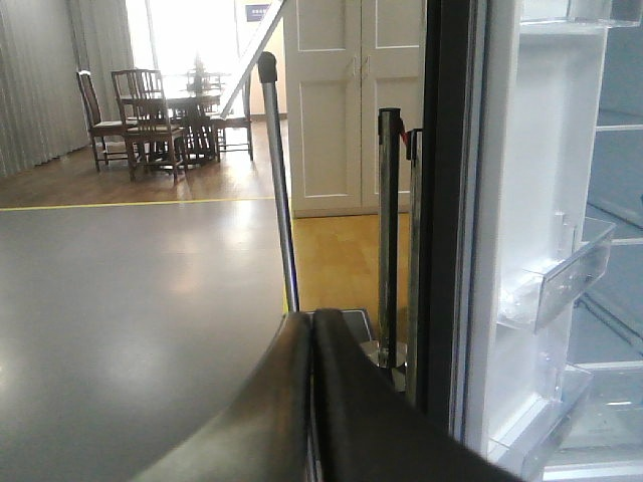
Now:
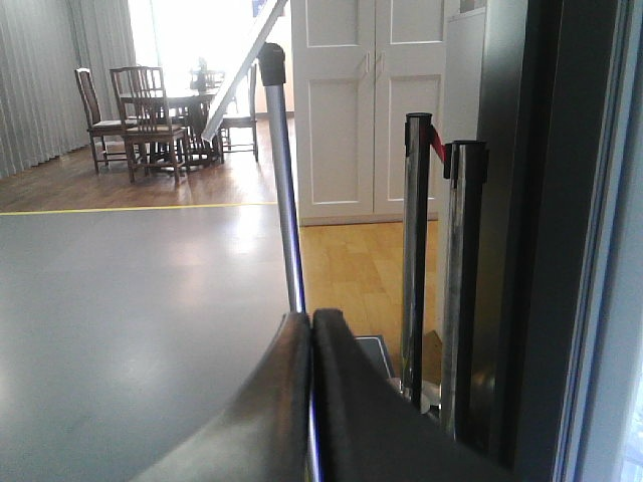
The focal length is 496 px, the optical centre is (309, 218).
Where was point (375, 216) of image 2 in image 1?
[363, 208]
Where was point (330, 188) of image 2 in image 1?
[320, 182]
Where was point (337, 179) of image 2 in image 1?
[327, 174]
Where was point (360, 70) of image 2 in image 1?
[348, 73]
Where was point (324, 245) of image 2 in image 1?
[315, 234]
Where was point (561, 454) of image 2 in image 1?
[454, 318]
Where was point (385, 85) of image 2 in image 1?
[371, 87]
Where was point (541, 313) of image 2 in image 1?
[438, 225]
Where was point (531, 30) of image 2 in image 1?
[428, 47]
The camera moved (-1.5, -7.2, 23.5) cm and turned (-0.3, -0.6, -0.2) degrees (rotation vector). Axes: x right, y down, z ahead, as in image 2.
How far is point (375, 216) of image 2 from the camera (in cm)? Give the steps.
In image 1: (363, 208)
Lens distortion: small
Without the rotation = (363, 208) rotated by (0.3, 0.6, 0.2) degrees = (368, 206)
Parallax in y = 206 - 216 = -10 px
Pixels from centre = 206 - 218 = -12 px
Depth = (focal length × move down - pixels from centre × move ahead) / parallax = (496 × (-7.2) - (-12) × 23.5) / (-10) = (-3571.2 - (-282)) / (-10) = -3289.2 / (-10) = 328.9 cm
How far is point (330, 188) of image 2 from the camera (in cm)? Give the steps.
In image 1: (320, 182)
Lens distortion: small
Without the rotation = (320, 182) rotated by (0.3, 0.6, 0.2) degrees = (325, 179)
Parallax in y = 179 - 188 = -9 px, too small to triangulate
Depth by eye ≈ 330.9 cm
